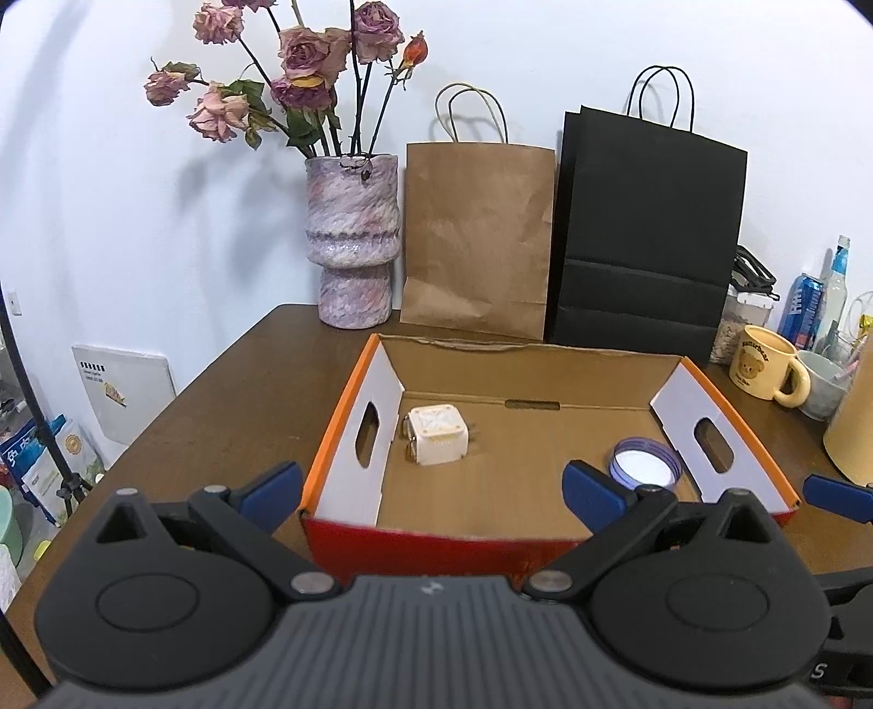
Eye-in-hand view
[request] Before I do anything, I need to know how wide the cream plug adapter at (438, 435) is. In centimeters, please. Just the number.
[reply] 4.6
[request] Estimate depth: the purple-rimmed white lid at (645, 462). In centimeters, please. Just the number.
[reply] 33.3
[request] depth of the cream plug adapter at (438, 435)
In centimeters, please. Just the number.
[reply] 32.1
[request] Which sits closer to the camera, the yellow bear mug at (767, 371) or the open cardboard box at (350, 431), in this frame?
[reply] open cardboard box
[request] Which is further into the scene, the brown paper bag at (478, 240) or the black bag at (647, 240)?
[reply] brown paper bag
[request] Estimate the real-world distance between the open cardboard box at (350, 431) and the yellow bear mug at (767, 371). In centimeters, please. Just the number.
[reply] 54.3
